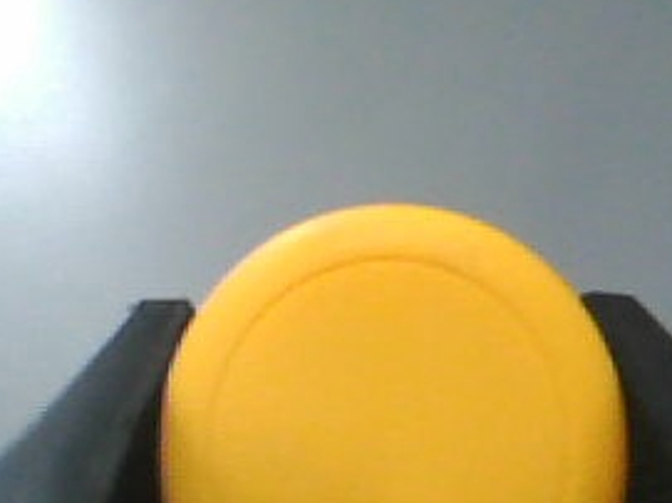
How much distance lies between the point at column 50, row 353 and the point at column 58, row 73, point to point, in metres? 0.621 m
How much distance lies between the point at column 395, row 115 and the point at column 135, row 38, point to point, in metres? 0.508 m
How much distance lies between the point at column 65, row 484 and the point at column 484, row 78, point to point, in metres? 1.843 m
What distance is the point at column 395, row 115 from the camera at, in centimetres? 183.3 cm
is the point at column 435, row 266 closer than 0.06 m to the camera no
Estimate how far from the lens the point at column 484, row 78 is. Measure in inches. 74.4 in
